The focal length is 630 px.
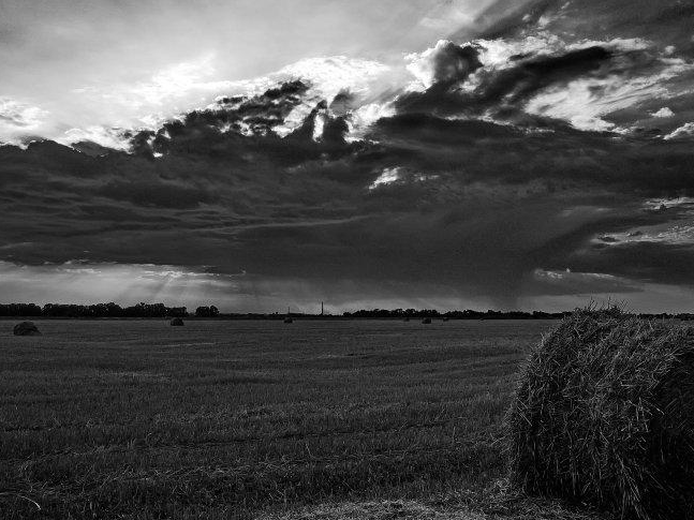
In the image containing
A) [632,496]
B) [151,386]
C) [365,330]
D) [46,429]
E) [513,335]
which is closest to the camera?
[632,496]

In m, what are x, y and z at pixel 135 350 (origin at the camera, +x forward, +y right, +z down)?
(35.54, -11.85, 5.10)

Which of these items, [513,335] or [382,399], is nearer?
[382,399]

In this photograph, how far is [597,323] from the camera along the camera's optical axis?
28.4 feet

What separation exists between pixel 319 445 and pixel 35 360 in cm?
2020

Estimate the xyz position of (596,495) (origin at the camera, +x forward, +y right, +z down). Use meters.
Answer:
(7.44, 3.03, 2.86)

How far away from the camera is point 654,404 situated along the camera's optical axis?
7192 mm

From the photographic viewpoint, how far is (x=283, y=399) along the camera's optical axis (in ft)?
52.6

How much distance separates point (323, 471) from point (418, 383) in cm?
1090

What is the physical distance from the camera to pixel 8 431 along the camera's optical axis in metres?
12.3

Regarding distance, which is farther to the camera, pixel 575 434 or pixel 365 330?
pixel 365 330

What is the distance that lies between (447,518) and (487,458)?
3.63 meters

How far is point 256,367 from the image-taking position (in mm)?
26113

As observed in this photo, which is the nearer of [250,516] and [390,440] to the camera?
[250,516]

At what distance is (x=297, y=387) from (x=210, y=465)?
8.91 meters

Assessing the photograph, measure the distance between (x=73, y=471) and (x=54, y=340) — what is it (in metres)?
39.0

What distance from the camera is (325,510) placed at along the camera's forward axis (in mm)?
7004

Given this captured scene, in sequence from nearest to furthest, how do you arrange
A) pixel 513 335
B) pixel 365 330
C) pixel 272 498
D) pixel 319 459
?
pixel 272 498 → pixel 319 459 → pixel 513 335 → pixel 365 330

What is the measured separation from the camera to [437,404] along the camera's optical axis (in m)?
14.6

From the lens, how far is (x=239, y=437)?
11.5m

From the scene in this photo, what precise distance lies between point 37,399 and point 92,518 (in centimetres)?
991

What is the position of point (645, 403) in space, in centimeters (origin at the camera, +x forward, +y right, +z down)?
(725, 352, 170)

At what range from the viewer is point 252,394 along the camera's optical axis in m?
17.1
